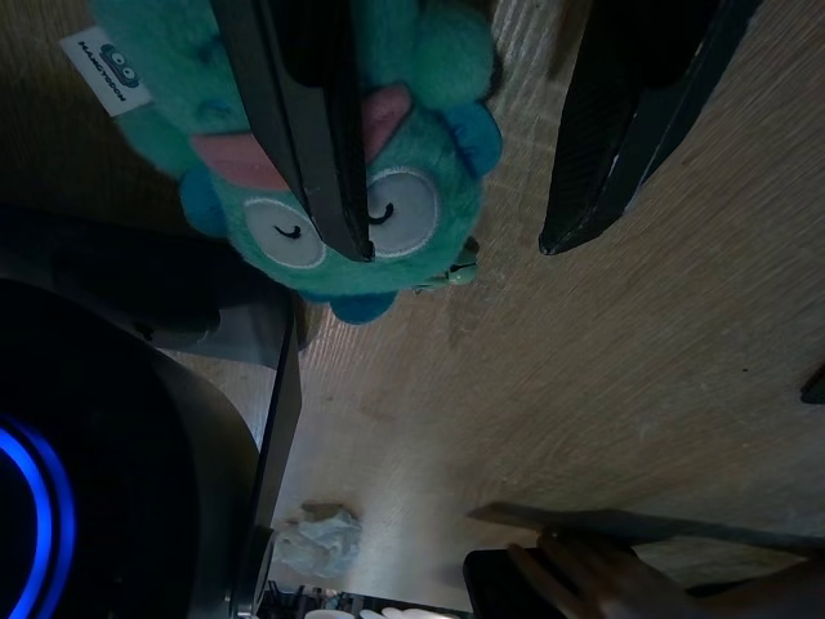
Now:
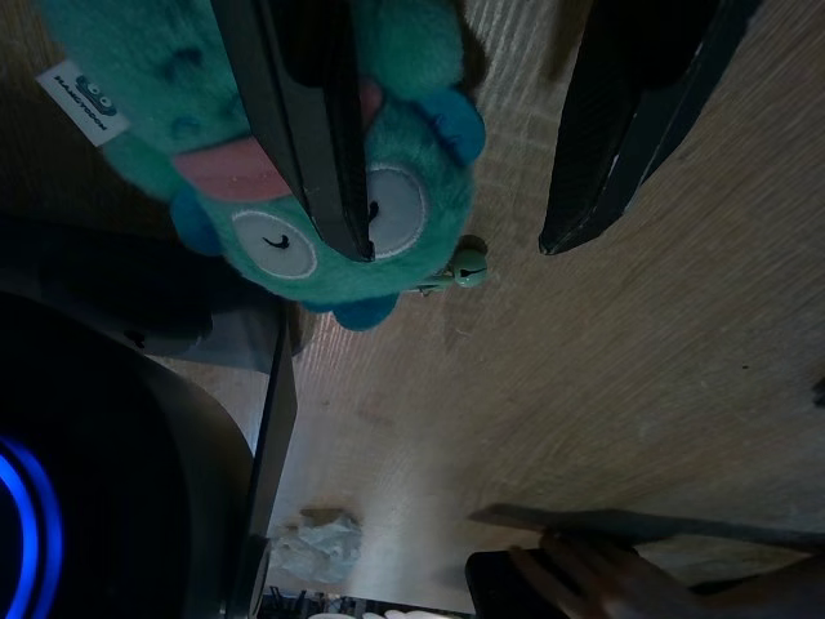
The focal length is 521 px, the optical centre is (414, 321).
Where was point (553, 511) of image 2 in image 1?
[552, 510]
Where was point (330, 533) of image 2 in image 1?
[330, 528]
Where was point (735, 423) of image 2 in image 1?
[734, 426]
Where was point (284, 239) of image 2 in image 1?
[296, 229]
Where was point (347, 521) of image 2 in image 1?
[347, 517]
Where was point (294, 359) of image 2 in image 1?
[300, 354]
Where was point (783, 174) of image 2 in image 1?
[784, 181]
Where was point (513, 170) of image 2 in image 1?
[520, 172]
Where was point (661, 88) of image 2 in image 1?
on the gripper
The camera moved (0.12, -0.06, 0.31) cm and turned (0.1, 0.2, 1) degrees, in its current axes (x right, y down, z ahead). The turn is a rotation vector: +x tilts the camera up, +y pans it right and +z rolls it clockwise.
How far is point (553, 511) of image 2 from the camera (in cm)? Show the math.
In image 1: (552, 510)
Lens distortion: small
Without the rotation = (552, 510) rotated by (-0.1, -0.2, -1) degrees = (553, 508)
Shift in y = 508 − 511 = -3 px, too small to triangulate
Depth by eye ≈ 38.2 cm
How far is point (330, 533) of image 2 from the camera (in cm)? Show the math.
In image 1: (330, 528)
Lens distortion: small
Without the rotation = (330, 528) rotated by (-0.1, -0.2, -1) degrees = (332, 531)
Shift in x = 332 − 330 = 2 px, too small to triangulate
Depth by eye ≈ 44.8 cm
